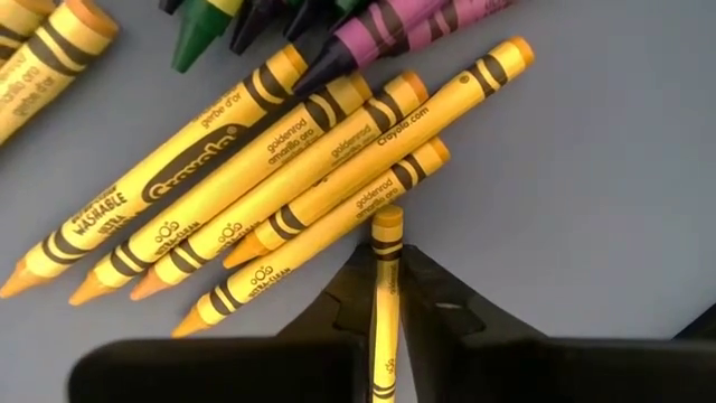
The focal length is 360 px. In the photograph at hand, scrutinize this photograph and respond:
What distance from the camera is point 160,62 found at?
7.6 centimetres

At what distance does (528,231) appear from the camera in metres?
0.113

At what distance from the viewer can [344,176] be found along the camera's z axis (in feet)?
0.286

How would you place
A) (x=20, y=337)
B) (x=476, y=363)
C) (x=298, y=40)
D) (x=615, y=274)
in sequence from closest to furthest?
(x=476, y=363), (x=298, y=40), (x=20, y=337), (x=615, y=274)

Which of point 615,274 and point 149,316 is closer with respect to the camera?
point 149,316

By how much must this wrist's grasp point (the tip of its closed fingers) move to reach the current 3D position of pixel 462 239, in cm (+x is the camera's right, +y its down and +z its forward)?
(2.1, -0.7, 0.1)

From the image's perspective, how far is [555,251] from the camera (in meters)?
0.119

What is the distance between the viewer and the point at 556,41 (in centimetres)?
8.9

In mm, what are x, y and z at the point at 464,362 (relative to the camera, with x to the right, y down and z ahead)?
(18, 28, 62)

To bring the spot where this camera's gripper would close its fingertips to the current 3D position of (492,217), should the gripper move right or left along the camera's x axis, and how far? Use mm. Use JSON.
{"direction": "right", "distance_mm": 30}

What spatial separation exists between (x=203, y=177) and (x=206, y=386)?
59 millimetres

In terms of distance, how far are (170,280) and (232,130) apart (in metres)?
0.042

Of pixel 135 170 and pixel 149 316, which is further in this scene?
pixel 149 316

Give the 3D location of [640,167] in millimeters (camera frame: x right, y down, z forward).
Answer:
(87, -10, 110)

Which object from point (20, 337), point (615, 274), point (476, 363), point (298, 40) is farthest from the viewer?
point (615, 274)

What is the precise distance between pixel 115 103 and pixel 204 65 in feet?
0.069

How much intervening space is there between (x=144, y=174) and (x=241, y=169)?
2.1 cm

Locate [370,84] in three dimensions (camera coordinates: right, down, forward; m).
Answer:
(0.003, -0.027, 0.084)

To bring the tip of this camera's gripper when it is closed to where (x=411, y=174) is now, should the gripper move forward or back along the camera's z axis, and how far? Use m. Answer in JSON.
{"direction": "back", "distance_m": 0.019}

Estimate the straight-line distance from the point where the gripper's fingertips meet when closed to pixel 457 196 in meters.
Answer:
0.027

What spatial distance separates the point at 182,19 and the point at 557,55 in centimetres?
8.6

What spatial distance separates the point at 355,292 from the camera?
0.071m

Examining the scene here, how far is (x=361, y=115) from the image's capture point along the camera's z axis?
8.2 cm

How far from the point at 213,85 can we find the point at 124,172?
0.030 metres

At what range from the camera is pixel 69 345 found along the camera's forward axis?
0.340ft

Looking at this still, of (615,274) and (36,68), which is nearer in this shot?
(36,68)

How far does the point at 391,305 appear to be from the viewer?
0.351 feet
